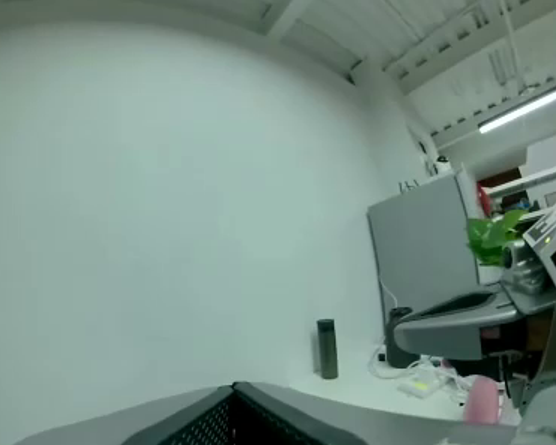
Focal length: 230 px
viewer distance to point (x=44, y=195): 428 mm.
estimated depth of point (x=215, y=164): 804 mm.
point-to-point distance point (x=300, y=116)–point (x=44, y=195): 1204 mm.
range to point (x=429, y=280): 981 mm.
